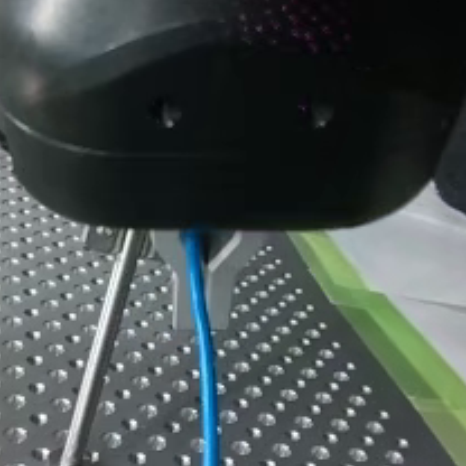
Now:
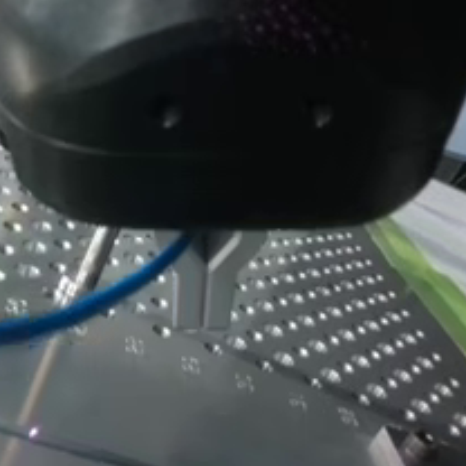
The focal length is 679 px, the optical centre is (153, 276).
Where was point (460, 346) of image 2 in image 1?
[403, 389]
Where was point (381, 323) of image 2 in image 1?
[332, 391]
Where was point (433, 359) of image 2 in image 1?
[382, 419]
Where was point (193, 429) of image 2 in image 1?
out of view
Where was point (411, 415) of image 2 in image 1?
out of view
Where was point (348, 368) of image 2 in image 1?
out of view
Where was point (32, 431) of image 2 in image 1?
out of view
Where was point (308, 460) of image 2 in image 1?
out of view
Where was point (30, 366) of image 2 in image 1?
out of view
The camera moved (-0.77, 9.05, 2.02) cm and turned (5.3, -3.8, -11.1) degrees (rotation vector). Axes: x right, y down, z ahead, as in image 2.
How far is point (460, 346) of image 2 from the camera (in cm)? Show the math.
Same point in image 1: (403, 389)
Lens distortion: small
Corrected for the turn = (403, 389) rotated by (-5.3, 3.8, 11.1) degrees = (428, 512)
Disparity in y = 512 - 346 = 166 px
Pixels from centre = 512 - 276 = 236 px
Depth = (focal length × move down - pixels from centre × move ahead) / disparity = (679 × 9.05 - 236 × 2.02) / 166 = (6144.95 - 476.72) / 166 = 5668.23 / 166 = 34.1 cm
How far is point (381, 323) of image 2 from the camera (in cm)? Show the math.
Same point in image 1: (332, 391)
Lens distortion: small
Corrected for the turn = (332, 391) rotated by (-5.3, 3.8, 11.1) degrees = (353, 498)
Disparity in y = 498 - 323 = 175 px
Pixels from centre = 498 - 276 = 222 px
Depth = (focal length × move down - pixels from centre × move ahead) / disparity = (679 × 9.05 - 222 × 2.02) / 175 = (6144.95 - 448.44) / 175 = 5696.51 / 175 = 32.6 cm
